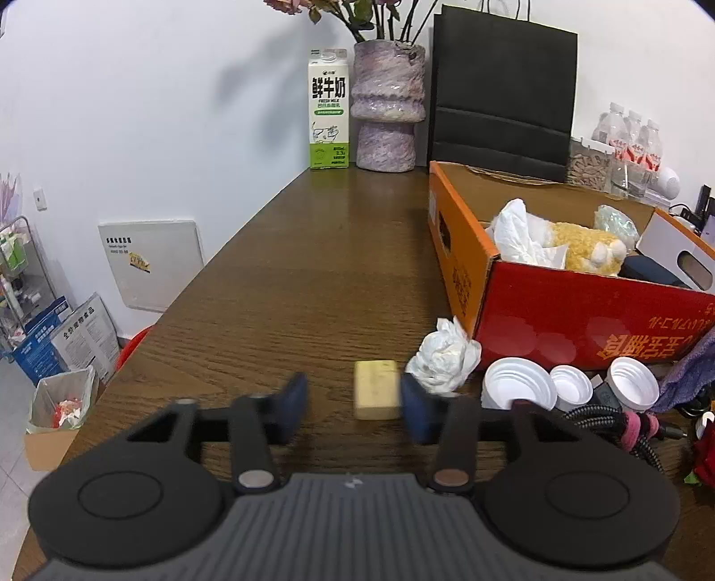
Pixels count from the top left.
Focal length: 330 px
Point <469, 338> is it farther from camera than the worktop @ <290, 268>? Format: JSON
Answer: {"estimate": false}
Point <617, 311> is it farther from camera than point <404, 159>? Format: JSON
Answer: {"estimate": false}
Point <285, 82> is it farther from camera than point <383, 309>? Format: JSON
Answer: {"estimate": true}
Point <387, 211> is it farther from camera than point <590, 247>? Format: JSON
Answer: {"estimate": true}
